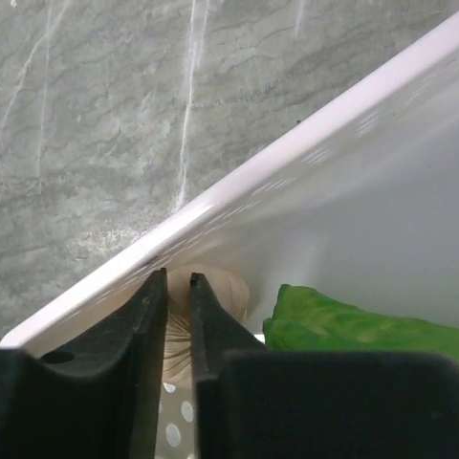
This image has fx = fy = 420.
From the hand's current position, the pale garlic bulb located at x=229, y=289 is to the right.
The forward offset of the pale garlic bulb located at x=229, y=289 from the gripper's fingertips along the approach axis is 7 millimetres.
